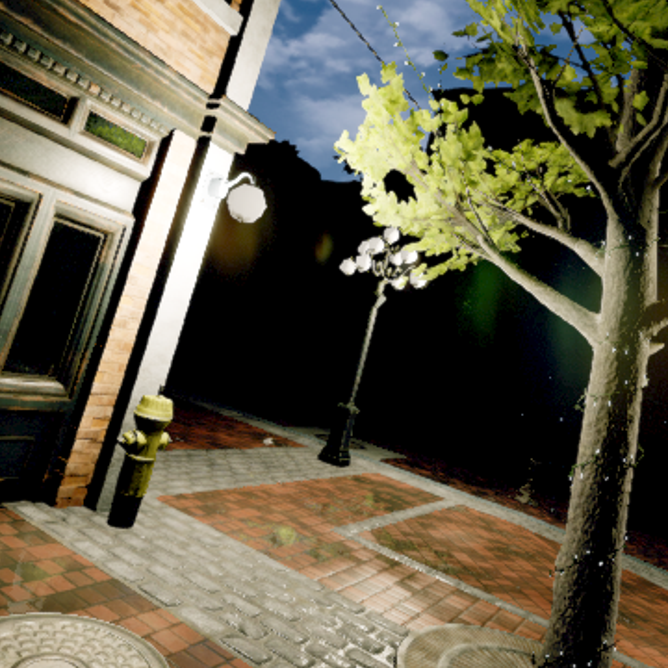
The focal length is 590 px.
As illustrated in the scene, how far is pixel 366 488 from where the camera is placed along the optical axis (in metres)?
8.20

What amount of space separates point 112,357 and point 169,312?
1.81 ft

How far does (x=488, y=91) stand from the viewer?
26.3 meters

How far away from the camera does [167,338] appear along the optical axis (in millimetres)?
5030

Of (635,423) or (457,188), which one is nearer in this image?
(635,423)

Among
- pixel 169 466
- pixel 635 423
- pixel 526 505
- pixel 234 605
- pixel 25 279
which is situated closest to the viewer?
pixel 635 423

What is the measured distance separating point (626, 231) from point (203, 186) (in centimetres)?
329

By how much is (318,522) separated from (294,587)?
173 centimetres

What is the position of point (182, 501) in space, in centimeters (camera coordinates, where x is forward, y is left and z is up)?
(571, 136, -147)

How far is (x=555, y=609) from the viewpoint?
11.8 ft

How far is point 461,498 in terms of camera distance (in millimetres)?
9068

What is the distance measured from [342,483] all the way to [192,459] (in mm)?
2039

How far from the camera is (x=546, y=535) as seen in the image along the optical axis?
839 cm

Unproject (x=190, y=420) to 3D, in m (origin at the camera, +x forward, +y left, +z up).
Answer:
(9.80, 2.26, -1.29)

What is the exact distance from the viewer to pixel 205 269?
2712 cm

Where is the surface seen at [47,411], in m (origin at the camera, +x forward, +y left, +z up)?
(4.61, 2.11, -0.53)

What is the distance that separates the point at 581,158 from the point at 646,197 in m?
0.56

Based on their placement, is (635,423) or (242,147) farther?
(242,147)

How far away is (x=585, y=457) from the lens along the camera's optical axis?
3578mm

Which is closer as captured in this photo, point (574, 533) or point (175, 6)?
point (574, 533)

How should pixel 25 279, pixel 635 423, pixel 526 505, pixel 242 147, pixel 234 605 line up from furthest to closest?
pixel 526 505 → pixel 242 147 → pixel 25 279 → pixel 234 605 → pixel 635 423

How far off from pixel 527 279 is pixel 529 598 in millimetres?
3095

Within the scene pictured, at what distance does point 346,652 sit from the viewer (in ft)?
12.2
